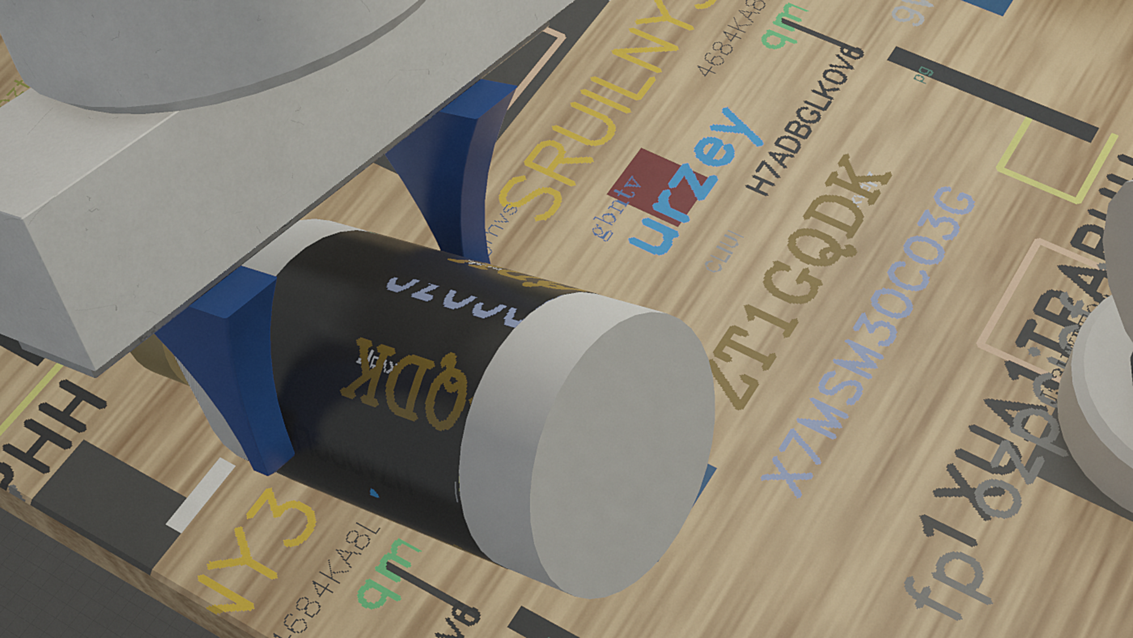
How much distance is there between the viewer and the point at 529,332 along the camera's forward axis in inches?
11.06

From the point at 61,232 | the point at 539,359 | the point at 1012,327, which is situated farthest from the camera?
the point at 1012,327

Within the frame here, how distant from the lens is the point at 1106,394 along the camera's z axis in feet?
2.25

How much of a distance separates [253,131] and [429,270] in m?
0.05

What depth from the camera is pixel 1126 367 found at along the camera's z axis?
694 millimetres

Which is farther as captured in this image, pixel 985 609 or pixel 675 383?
pixel 985 609

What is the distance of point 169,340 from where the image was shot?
29.2 cm

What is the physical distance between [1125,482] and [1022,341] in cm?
8.5

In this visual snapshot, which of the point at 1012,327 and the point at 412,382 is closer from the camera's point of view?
the point at 412,382

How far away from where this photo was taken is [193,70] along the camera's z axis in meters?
0.25

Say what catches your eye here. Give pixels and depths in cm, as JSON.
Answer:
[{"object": "bottle", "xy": [481, 404], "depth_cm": 27.8}]

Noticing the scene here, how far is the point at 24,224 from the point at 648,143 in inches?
23.00

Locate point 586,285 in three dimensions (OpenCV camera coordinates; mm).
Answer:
(9, -15, 765)

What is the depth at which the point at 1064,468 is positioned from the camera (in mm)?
709

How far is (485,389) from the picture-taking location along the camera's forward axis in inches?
10.95

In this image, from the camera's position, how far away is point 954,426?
2.365 ft

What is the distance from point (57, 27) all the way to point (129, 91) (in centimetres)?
1.3

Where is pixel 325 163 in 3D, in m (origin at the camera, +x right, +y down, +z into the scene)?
(-0.038, -0.025, 0.279)
